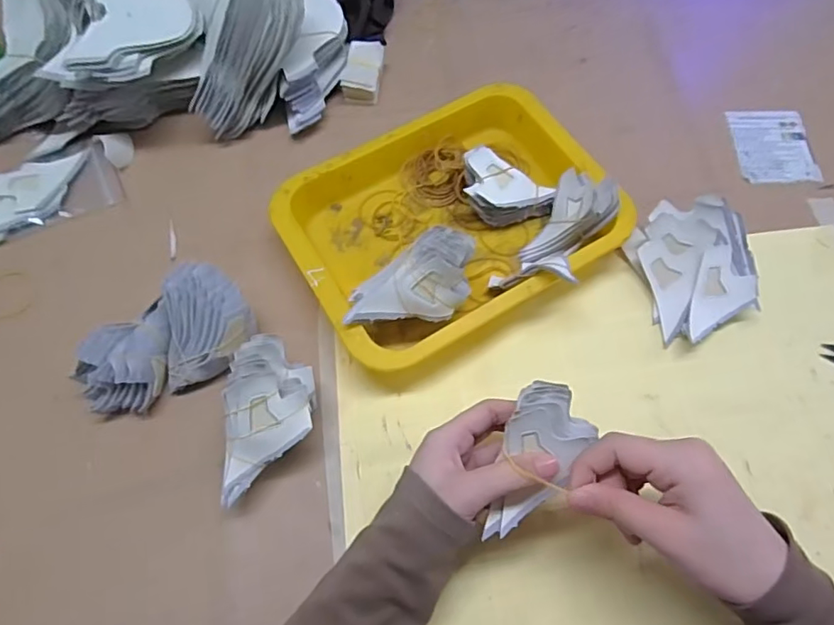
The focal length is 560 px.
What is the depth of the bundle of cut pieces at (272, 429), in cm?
38.6
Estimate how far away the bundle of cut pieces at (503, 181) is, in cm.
48.3
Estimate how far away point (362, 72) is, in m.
0.55
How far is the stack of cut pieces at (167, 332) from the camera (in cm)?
41.9
